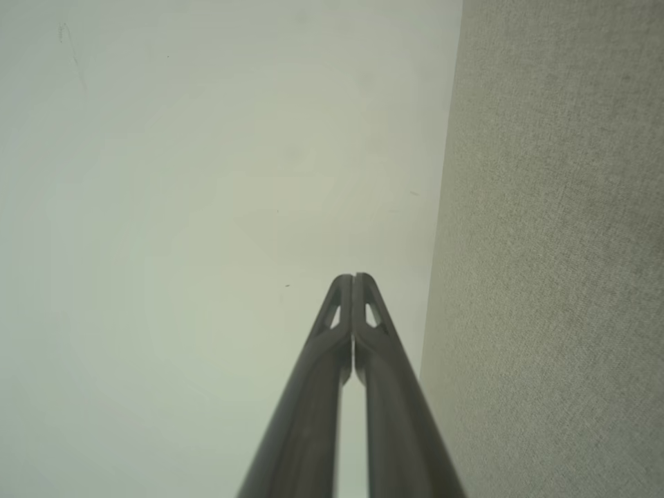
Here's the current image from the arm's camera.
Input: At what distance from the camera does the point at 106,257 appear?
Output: roughly 467 millimeters
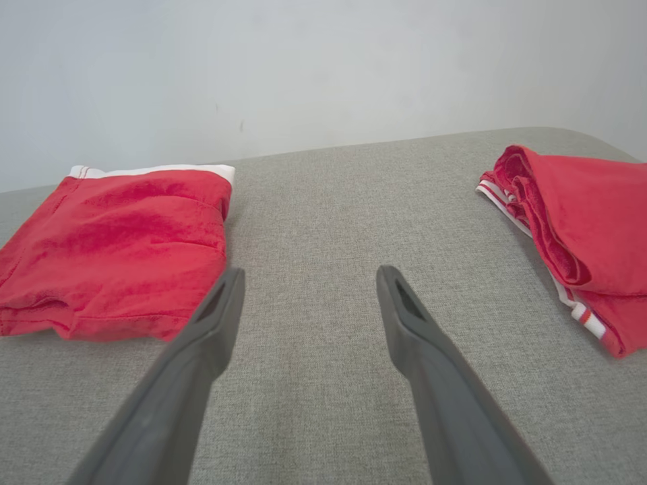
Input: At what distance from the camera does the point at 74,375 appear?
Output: roughly 187 millimeters
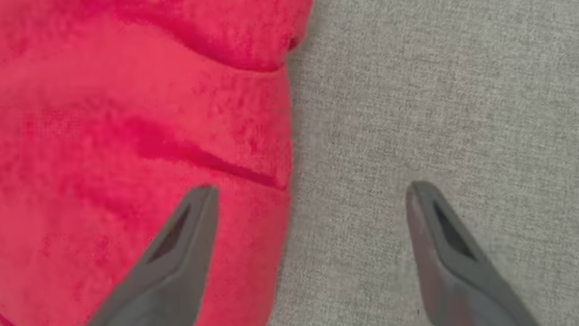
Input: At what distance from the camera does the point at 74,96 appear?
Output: roughly 158 millimeters
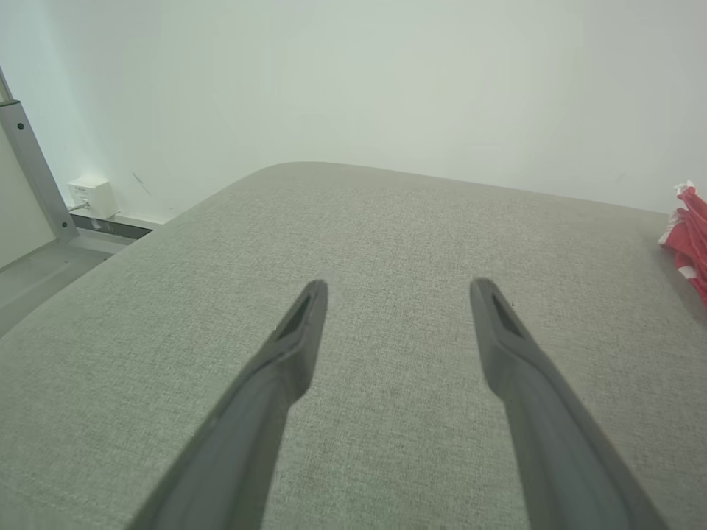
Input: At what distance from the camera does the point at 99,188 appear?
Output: roughly 962 millimeters
